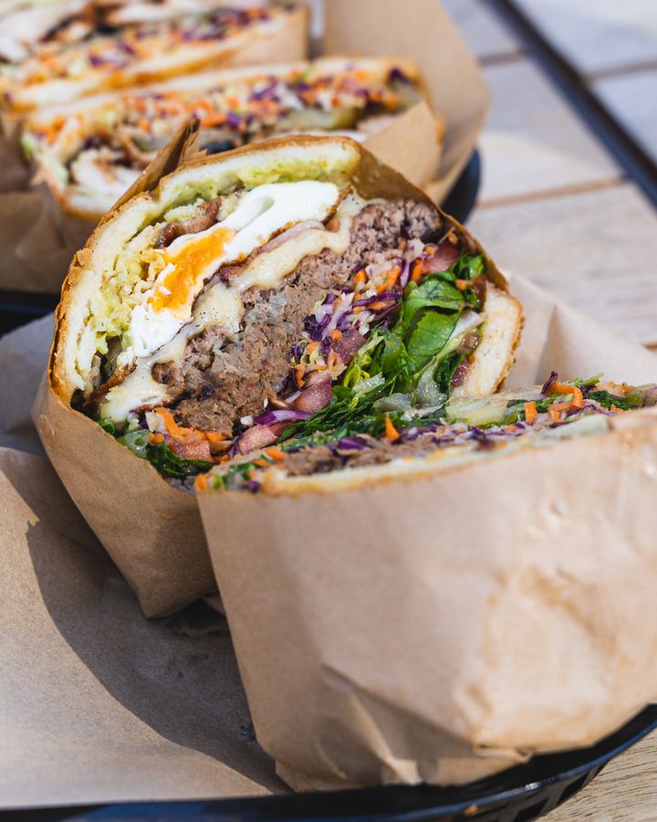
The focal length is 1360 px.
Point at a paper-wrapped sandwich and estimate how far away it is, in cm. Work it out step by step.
Location: (255, 333)
Edges: (51, 458), (445, 216)
Size in the image = √((445 − 51)² + (458 − 216)²) = 462 px
Real size ≈ 11.6 cm
Depth = focal length × real size / size in the image = 1360 × 11.6 / 462 = 34.1 cm
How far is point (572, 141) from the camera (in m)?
0.553
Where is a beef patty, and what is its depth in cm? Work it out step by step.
Location: (279, 323)
Edges: (175, 416), (422, 203)
Size in the image = √((422 − 175)² + (416 − 203)²) = 326 px
Real size ≈ 8.2 cm
Depth = focal length × real size / size in the image = 1360 × 8.2 / 326 = 34.2 cm
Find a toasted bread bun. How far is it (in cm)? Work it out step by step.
Location: (120, 141)
Edges: (29, 155), (416, 71)
Size in the image = √((416 − 29)² + (155 − 71)²) = 396 px
Real size ≈ 14.1 cm
Depth = focal length × real size / size in the image = 1360 × 14.1 / 396 = 48.4 cm
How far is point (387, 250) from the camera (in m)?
0.357
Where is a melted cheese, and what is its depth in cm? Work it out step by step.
Location: (225, 310)
Edges: (99, 414), (359, 198)
Size in the image = √((359 − 99)² + (414 − 198)²) = 338 px
Real size ≈ 8.4 cm
Depth = focal length × real size / size in the image = 1360 × 8.4 / 338 = 33.8 cm
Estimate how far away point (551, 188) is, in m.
0.521
